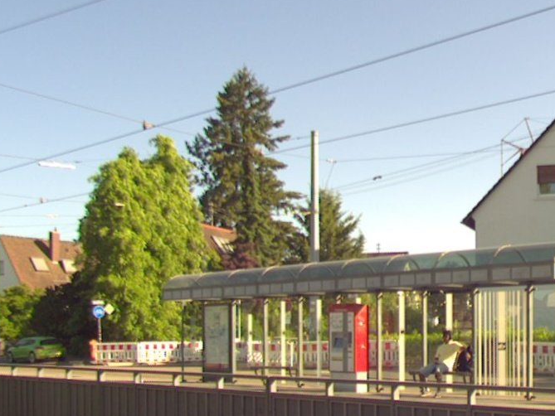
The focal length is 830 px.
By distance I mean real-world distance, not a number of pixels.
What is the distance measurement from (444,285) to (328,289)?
130 inches

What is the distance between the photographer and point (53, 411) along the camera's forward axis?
9.83 m

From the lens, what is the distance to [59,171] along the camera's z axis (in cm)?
3924

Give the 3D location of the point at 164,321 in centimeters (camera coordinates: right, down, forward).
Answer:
(-622, 630, 4801)

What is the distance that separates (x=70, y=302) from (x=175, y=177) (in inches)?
386

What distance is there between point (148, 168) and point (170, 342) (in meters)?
11.1

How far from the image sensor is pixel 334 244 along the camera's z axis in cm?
6535

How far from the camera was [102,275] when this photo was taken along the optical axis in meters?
47.0

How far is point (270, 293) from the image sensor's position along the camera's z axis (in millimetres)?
19796

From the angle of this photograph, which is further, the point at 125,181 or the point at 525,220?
the point at 125,181

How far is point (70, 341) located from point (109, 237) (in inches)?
391

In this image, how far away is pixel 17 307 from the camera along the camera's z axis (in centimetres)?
6500

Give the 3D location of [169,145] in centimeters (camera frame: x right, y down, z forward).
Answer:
(-626, -352, 5245)

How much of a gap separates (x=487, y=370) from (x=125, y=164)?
3820 cm

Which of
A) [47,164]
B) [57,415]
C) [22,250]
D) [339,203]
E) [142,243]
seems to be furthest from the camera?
[22,250]

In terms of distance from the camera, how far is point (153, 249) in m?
48.2

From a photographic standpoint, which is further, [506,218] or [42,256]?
[42,256]

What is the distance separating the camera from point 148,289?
47055 millimetres

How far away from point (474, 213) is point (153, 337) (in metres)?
19.7

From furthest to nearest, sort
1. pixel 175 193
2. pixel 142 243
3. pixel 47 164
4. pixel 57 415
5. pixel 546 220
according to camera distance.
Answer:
pixel 175 193
pixel 142 243
pixel 47 164
pixel 546 220
pixel 57 415

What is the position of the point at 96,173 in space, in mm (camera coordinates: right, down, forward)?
(-9767, -1694, 48703)

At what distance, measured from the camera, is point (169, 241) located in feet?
161

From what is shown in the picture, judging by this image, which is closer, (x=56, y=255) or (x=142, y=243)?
(x=142, y=243)
